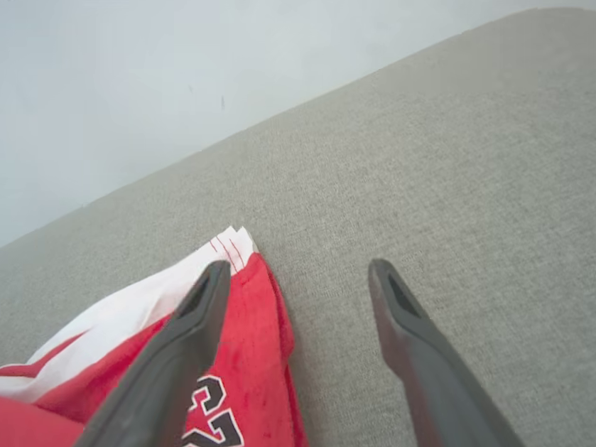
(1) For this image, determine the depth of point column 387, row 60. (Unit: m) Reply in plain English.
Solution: The estimated depth of point column 387, row 60 from the camera is 0.532 metres.
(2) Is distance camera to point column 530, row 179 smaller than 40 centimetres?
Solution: yep
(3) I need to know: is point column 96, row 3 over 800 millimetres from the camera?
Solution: nope
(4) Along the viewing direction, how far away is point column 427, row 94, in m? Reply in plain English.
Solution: The z-distance from the camera to point column 427, row 94 is 0.287 metres.
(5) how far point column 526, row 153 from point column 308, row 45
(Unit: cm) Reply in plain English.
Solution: The estimated distance from point column 308, row 45 to point column 526, row 153 is 40.1 centimetres.
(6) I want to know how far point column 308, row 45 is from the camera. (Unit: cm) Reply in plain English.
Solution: The distance between the lens and point column 308, row 45 is 51.1 centimetres.
